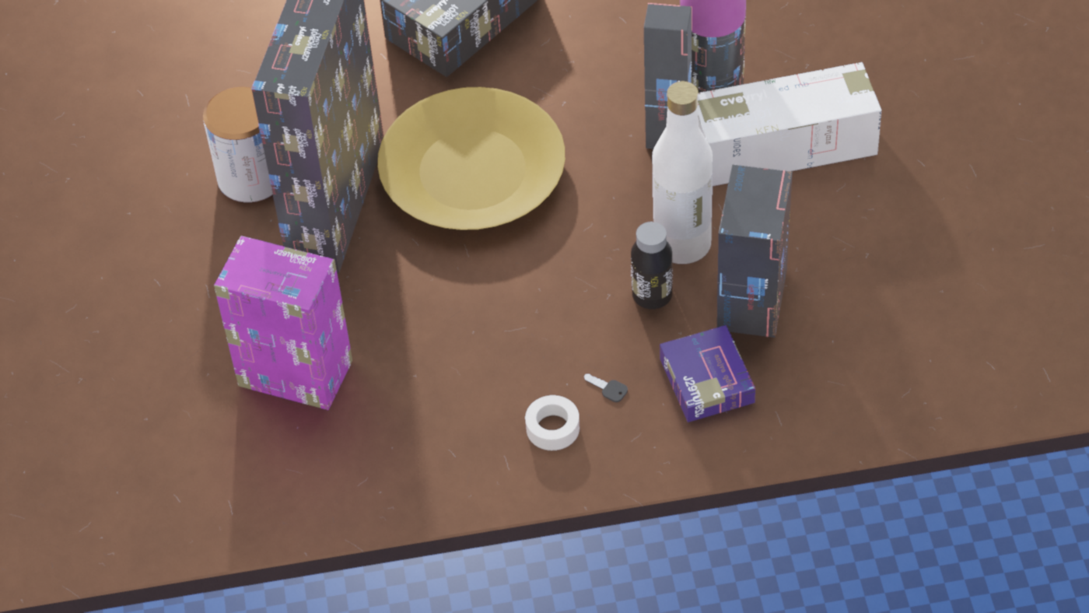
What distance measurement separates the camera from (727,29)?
2.612 metres

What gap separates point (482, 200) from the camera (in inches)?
104.20

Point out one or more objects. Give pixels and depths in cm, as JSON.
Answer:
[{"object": "box", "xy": [791, 121], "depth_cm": 260.5}, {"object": "bottle", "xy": [652, 267], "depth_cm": 249.9}]

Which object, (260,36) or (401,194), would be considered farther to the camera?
(260,36)

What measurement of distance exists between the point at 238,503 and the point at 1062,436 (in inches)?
31.92

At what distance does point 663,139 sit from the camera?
8.105 feet

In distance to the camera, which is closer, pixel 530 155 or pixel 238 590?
pixel 530 155

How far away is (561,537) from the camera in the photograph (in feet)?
11.254

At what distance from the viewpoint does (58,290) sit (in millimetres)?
2603

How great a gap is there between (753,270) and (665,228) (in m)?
0.142

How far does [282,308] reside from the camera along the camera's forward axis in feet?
7.791

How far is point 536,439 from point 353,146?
378mm

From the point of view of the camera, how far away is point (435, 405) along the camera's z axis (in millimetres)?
2491

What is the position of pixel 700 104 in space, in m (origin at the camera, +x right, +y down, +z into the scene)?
(0.165, -0.214, 2.626)

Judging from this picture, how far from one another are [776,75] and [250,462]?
74.1 cm

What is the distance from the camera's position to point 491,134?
2.703m

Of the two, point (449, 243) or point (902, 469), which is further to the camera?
point (449, 243)

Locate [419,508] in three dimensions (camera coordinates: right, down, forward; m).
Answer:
(-0.122, 0.197, 2.418)
